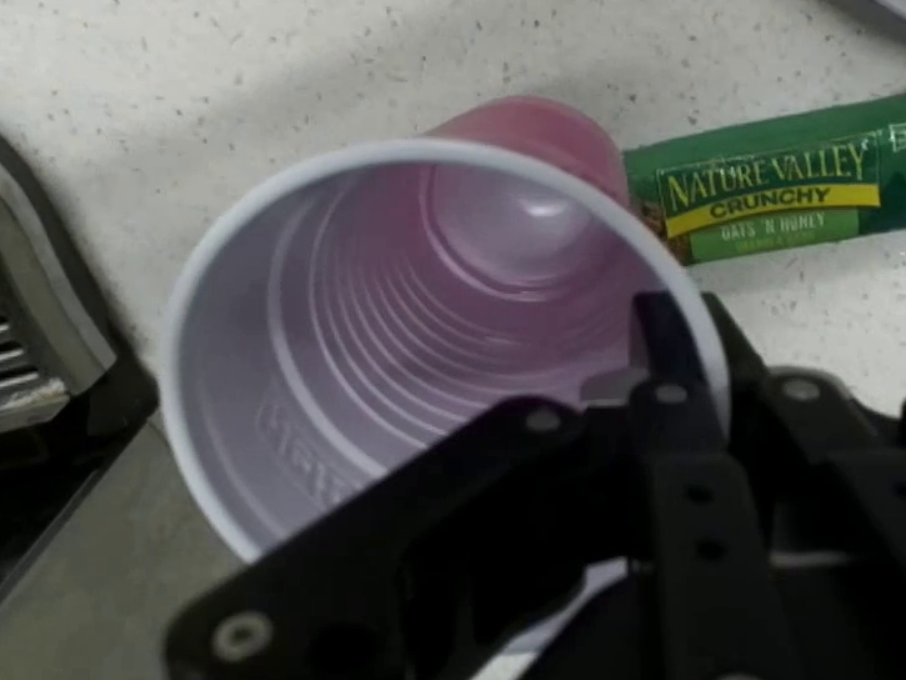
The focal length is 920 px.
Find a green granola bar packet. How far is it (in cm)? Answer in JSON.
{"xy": [849, 170], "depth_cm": 28.3}
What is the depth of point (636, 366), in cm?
14.9
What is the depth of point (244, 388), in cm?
17.3
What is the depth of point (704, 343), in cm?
14.2
